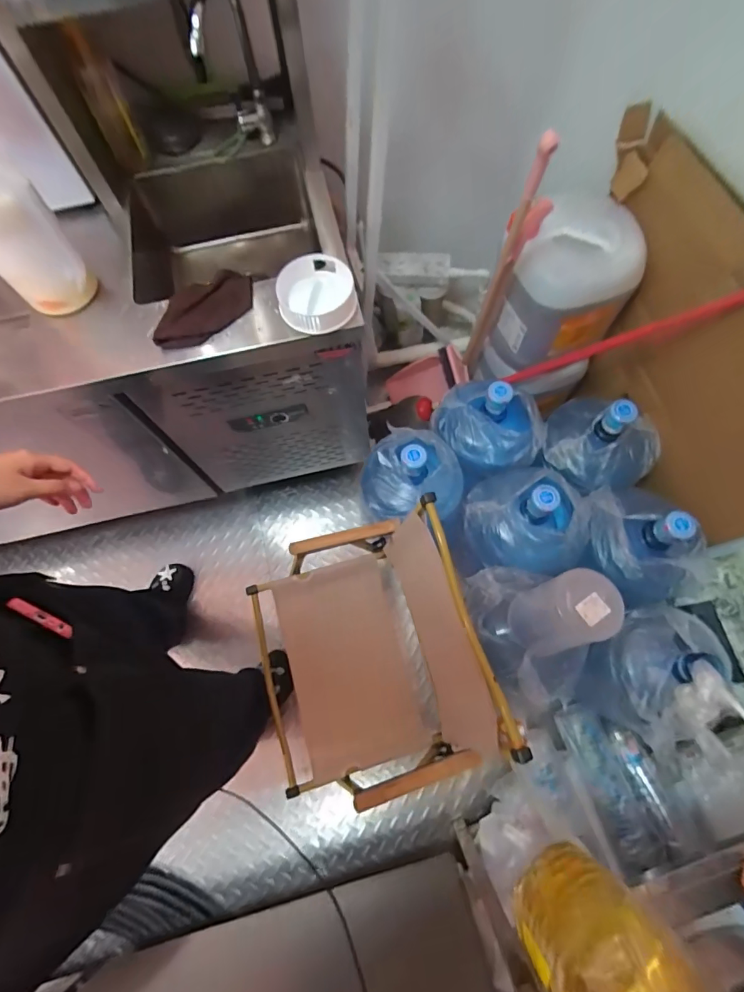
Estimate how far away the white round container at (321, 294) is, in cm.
73.9
